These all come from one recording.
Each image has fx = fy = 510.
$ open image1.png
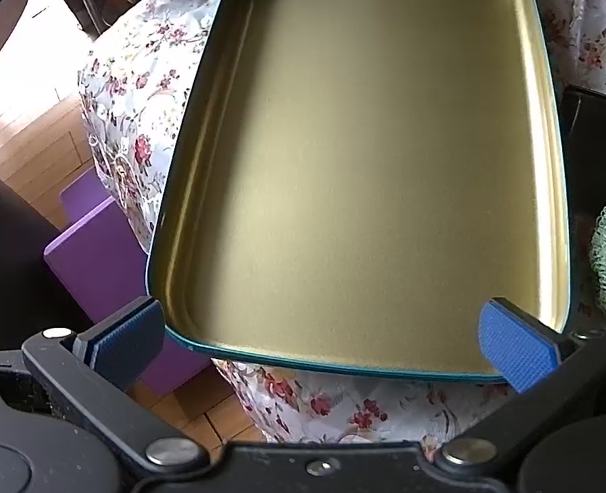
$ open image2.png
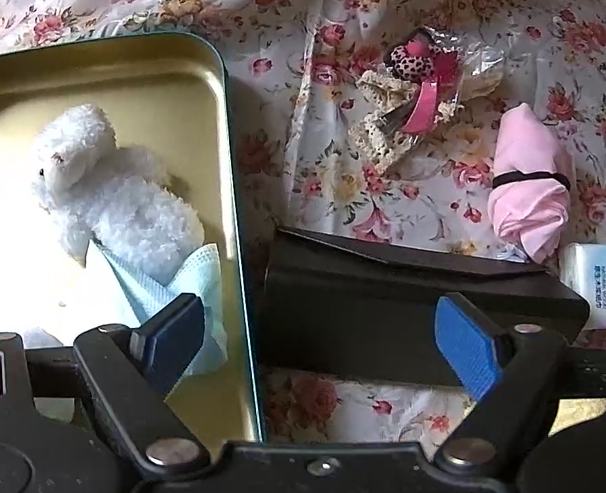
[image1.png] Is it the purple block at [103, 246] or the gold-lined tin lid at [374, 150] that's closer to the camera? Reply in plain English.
Should be the gold-lined tin lid.
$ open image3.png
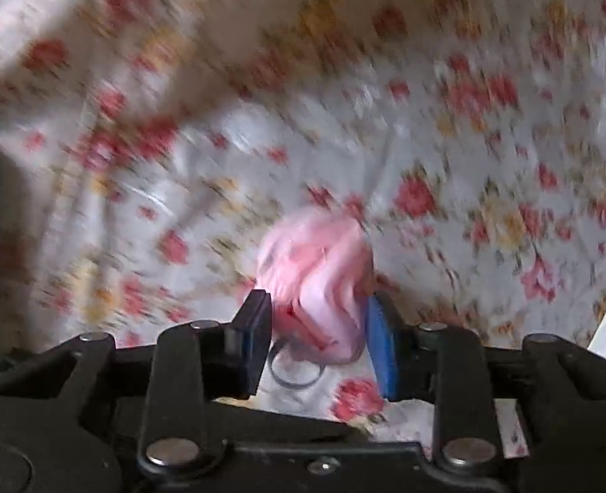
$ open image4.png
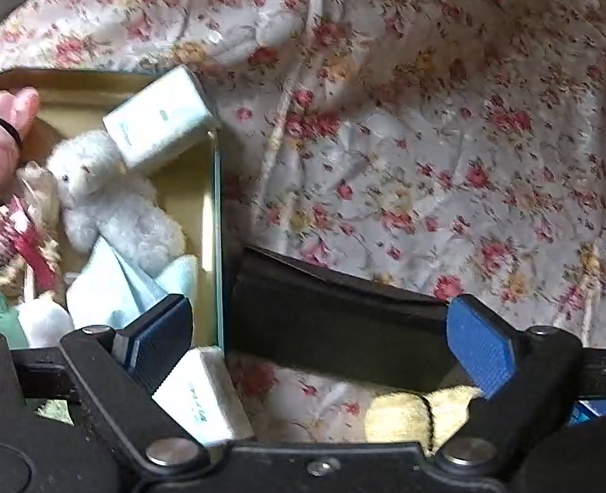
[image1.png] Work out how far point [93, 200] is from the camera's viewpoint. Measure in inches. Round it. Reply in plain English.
Approximately 26 in.
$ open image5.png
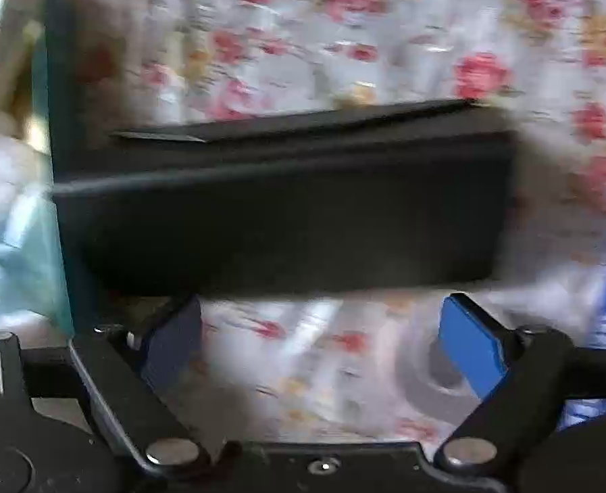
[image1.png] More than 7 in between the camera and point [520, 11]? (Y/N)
Y
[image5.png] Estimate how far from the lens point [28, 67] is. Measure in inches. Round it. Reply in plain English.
Approximately 9 in.
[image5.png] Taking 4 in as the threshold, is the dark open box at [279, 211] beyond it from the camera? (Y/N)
Y
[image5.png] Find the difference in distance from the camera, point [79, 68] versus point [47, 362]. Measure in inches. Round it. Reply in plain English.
Estimated 6 in.
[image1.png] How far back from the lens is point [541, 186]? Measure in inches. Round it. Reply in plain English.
Around 10 in.
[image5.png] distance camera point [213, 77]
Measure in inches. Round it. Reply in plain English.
Roughly 9 in.
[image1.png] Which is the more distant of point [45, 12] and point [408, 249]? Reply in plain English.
Looks like point [45, 12].
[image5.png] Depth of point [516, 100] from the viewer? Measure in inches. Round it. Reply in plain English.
I'd say 8 in.
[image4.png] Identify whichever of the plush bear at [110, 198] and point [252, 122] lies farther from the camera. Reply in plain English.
Farther: point [252, 122]
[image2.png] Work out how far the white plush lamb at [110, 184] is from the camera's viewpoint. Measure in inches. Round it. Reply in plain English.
Close to 10 in.
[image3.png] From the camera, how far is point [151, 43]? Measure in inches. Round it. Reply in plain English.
Close to 9 in.
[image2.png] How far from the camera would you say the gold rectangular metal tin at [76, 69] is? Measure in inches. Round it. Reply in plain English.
That's 12 in.
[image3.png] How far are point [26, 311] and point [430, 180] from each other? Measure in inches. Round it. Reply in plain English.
Roughly 9 in.
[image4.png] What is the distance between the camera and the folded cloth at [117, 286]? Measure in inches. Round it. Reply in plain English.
I'd estimate 11 in.
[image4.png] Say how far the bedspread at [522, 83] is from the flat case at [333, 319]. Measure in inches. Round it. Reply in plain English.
approx 14 in
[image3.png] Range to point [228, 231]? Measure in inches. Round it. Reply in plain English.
Somewhere near 10 in.
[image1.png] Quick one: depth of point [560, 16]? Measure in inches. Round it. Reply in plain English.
11 in.
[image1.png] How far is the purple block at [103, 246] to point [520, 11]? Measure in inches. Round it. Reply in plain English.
It comes to 18 in.
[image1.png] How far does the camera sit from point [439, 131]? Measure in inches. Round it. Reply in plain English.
Estimated at 11 in.
